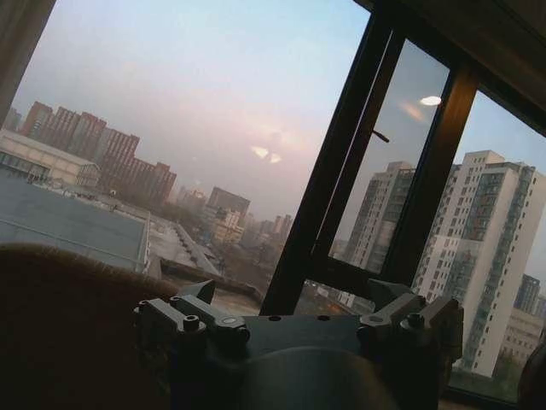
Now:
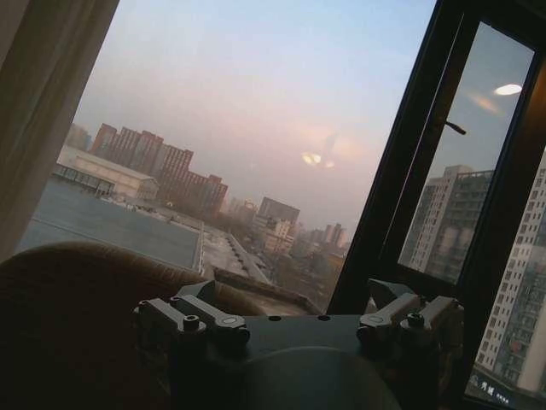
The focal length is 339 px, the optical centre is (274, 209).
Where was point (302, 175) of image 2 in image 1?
[251, 167]
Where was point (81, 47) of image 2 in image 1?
[9, 17]
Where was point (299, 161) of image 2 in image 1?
[248, 153]
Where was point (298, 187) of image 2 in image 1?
[246, 179]
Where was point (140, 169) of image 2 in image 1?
[79, 154]
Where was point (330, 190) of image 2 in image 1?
[278, 182]
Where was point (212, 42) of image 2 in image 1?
[160, 26]
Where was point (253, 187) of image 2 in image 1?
[202, 177]
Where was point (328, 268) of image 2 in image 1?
[275, 258]
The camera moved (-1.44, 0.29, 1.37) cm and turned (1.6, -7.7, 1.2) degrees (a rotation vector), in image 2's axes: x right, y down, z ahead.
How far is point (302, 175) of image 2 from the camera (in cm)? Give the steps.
Match in image 1: (251, 167)
Lens distortion: small
Without the rotation = (251, 167) rotated by (-1.6, 7.7, -1.2) degrees = (296, 177)
Disparity in x = 296 - 302 = -6 px, too small to triangulate
Estimated depth: about 85.3 cm
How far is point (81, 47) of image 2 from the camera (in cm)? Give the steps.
Match in image 1: (9, 17)
Lens distortion: small
Without the rotation = (9, 17) rotated by (-1.6, 7.7, -1.2) degrees = (75, 50)
Disparity in x = 75 - 81 = -6 px, too small to triangulate
Estimated depth: about 67.1 cm
